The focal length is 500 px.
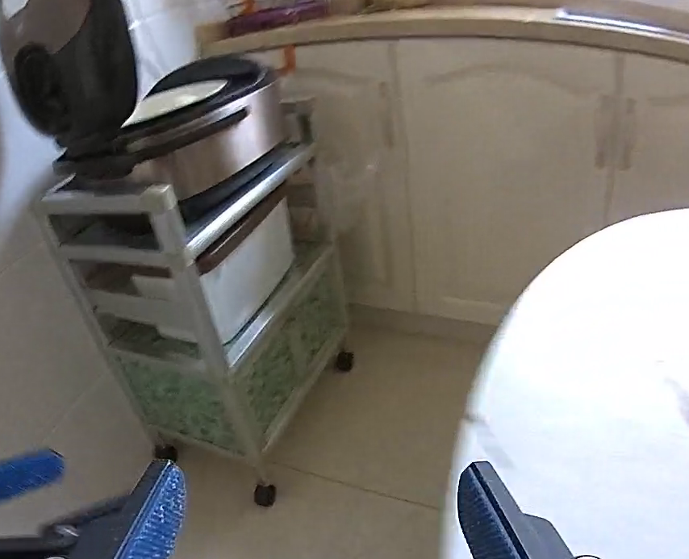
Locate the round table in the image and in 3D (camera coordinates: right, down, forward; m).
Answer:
(645,470), at (0.132, 0.077, 0.173)

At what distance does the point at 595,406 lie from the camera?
8.13 inches

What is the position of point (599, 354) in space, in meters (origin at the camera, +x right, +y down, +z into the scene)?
(0.134, 0.035, 0.233)

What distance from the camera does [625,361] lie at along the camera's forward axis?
8.93 inches

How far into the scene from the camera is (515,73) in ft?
2.865

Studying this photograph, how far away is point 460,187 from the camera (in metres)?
1.058

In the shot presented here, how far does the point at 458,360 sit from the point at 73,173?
3.300ft

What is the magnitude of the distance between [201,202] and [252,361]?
0.319 m

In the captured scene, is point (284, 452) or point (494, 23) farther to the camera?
point (284, 452)

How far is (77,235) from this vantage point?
79.0 cm

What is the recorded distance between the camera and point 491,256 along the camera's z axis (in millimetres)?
1126

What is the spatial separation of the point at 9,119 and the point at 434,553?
1.125 m

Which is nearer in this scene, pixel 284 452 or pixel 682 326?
pixel 682 326

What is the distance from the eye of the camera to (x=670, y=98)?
756 millimetres

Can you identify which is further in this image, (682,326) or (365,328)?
(365,328)

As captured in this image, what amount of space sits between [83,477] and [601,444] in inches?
41.13

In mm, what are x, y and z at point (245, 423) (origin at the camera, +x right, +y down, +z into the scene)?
(-185, 267, 888)

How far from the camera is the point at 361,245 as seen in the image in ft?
4.089
